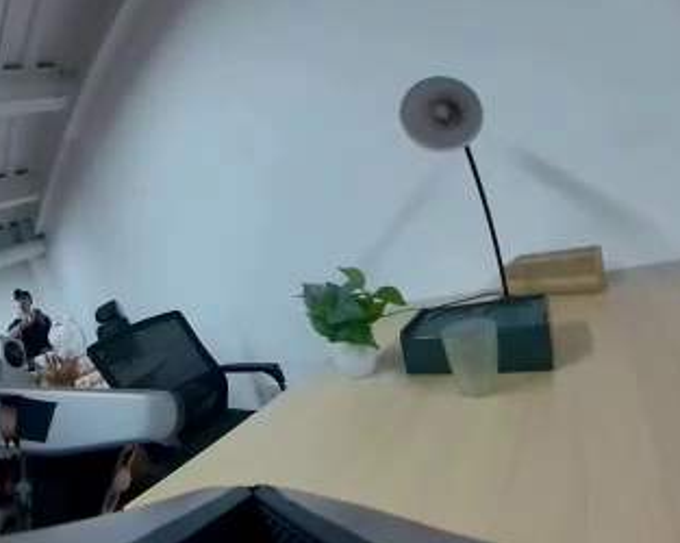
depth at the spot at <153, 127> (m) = 1.54
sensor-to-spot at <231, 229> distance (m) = 1.45
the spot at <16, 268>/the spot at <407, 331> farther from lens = spot at <16, 268>
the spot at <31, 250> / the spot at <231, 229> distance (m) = 3.85
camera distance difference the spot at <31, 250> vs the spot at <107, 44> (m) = 1.71
